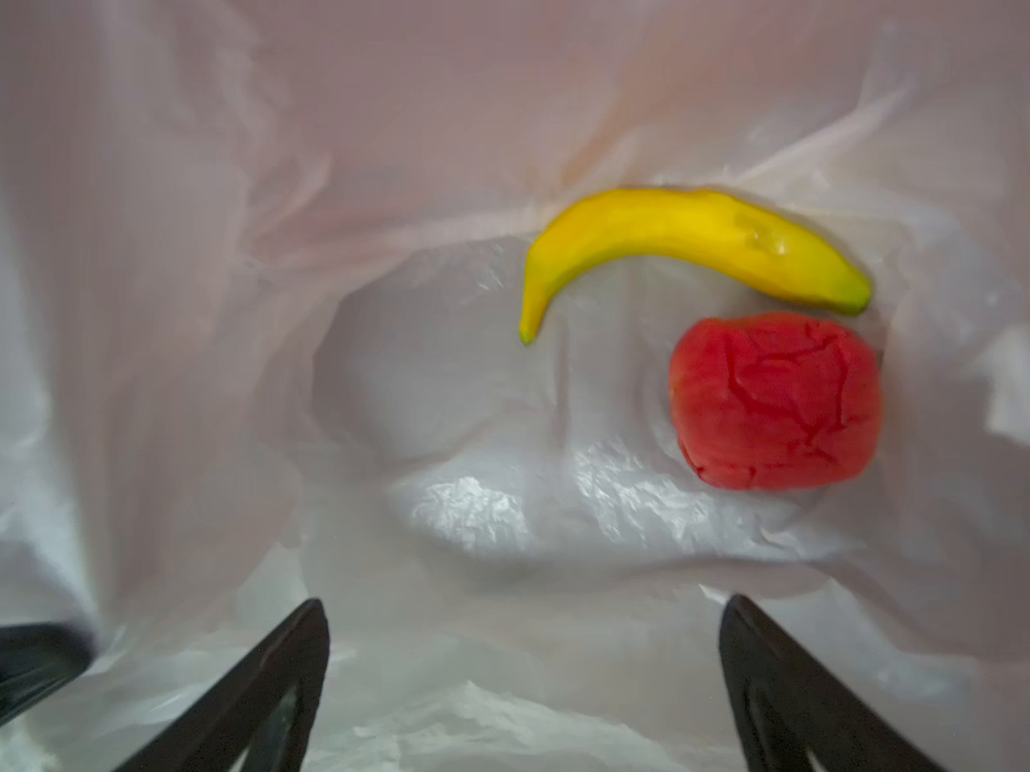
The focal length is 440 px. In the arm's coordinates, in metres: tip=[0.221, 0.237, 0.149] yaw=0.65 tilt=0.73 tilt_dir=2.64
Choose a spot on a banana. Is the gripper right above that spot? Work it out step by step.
Banana: pixel (691, 247)
Going straight down, the gripper lands at: (612, 539)
Offset right in the picture ≈ 0.045 m
Offset up in the picture ≈ 0.133 m
Picture right, in the arm's axes = (cos(yaw), sin(yaw)) = (cos(0.65), sin(0.65)) = (0.796, 0.605)
Picture up, in the arm's axes = (-sin(yaw), cos(yaw)) = (-0.605, 0.796)
Move = offset right × picture right + offset up × picture up = 0.045 × (0.796, 0.605) + 0.133 × (-0.605, 0.796) = (-0.045, 0.133) m
New position = tip + move = (0.221, 0.237) + (-0.045, 0.133) = (0.176, 0.370) m
Distance to move = √((-0.045)² + 0.133²) = 0.140 m
Lined up (within 0.02 m)? 0.140 ≥ 0.02, so no
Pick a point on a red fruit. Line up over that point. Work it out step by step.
Red fruit: pixel (779, 404)
Going straight down, the gripper lands at: (612, 539)
Offset right in the picture ≈ 0.071 m
Offset up in the picture ≈ 0.055 m
Picture right, in the arm's axes = (cos(yaw), sin(yaw)) = (cos(0.65), sin(0.65)) = (0.796, 0.605)
Picture up, in the arm's axes = (-sin(yaw), cos(yaw)) = (-0.605, 0.796)
Move = offset right × picture right + offset up × picture up = 0.071 × (0.796, 0.605) + 0.055 × (-0.605, 0.796) = (0.023, 0.087) m
New position = tip + move = (0.221, 0.237) + (0.023, 0.087) = (0.244, 0.324) m
Distance to move = √(0.023² + 0.087²) = 0.090 m
Lined up before the move (within 0.02 m)? 0.090 ≥ 0.02, so no
